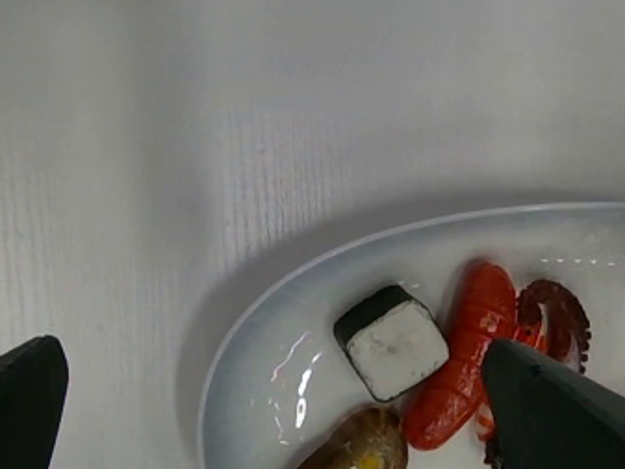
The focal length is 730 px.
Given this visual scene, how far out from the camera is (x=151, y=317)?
32.7 centimetres

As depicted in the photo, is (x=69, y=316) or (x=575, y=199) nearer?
(x=69, y=316)

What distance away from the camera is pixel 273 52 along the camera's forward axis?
0.324 metres

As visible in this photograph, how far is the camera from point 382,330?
0.321 m

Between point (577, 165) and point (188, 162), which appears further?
point (577, 165)

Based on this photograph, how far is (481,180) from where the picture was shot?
35.7cm

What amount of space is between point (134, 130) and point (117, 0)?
0.178ft

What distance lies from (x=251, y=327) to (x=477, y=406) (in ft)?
0.377

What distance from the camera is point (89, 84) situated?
308 millimetres

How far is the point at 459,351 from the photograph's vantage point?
0.336 meters

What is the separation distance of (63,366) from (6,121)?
0.187m

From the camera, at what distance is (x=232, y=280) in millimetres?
334

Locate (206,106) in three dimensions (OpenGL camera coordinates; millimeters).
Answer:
(-47, 56, -321)

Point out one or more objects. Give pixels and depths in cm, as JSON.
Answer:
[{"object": "red sausage", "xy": [468, 351], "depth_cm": 33.5}, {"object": "white square", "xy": [392, 342], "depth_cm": 32.4}, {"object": "shrimp", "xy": [342, 462], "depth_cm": 33.9}]

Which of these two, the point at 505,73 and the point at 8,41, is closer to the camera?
the point at 8,41

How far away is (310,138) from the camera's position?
334 mm

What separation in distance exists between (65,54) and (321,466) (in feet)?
0.712

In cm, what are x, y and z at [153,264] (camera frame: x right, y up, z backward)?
(-7.2, -1.4, -32.4)
